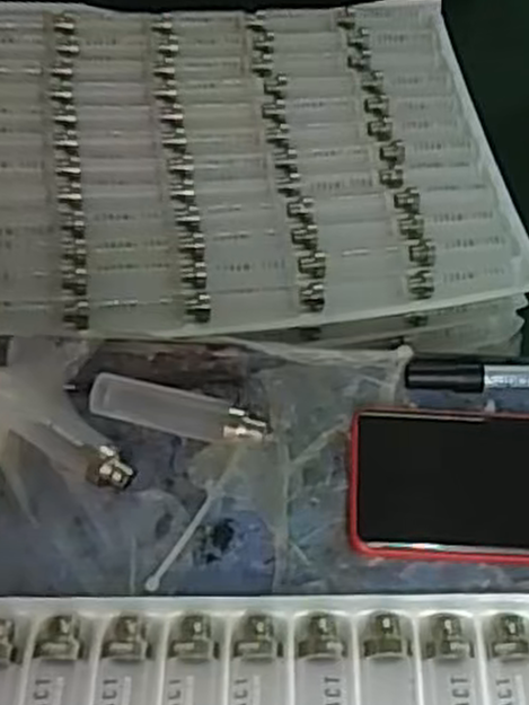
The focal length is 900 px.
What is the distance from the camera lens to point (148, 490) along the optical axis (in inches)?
16.79

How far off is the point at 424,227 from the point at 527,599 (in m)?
0.384

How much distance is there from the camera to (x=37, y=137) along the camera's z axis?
72.1cm

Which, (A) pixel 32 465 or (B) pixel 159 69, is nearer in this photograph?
(A) pixel 32 465

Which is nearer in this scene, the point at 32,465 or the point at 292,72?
the point at 32,465

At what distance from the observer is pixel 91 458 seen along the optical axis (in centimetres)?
42.2

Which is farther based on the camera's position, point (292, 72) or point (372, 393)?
point (292, 72)

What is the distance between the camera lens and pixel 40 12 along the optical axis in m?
0.796

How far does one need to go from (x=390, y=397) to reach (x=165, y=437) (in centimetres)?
11.5

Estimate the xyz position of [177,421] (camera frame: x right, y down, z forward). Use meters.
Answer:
(-0.042, 0.033, 0.440)

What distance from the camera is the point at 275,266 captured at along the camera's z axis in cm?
67.1

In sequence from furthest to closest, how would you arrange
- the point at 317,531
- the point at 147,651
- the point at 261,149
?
the point at 261,149
the point at 317,531
the point at 147,651

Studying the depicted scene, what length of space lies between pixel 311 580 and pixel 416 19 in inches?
23.94

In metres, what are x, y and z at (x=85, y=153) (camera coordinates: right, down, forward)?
(-0.142, -0.158, 0.723)

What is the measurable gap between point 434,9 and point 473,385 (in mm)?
519

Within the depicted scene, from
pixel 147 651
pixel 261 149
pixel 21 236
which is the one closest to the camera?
pixel 147 651

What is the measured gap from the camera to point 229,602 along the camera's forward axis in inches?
15.35

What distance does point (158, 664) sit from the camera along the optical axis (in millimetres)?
366

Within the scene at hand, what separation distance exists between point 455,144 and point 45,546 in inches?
19.99

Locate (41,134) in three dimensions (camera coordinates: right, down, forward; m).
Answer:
(-0.176, -0.173, 0.724)

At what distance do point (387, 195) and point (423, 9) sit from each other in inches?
8.98

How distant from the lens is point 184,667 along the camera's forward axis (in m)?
0.367

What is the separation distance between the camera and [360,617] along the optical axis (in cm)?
38.6
